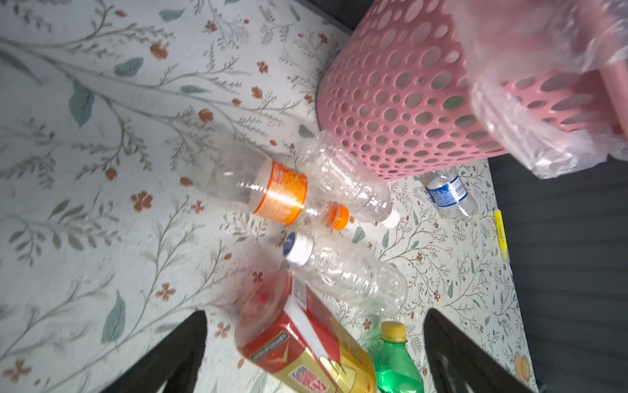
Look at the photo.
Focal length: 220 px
* **width across the orange label at pixel (280, 208) (centimeters):** 4
* **the orange label at pixel (280, 208) depth value (centimeters):** 21
* **estimated 3D distance, the green bottle at pixel (397, 374) to the orange label at pixel (280, 208) (centimeters):** 23
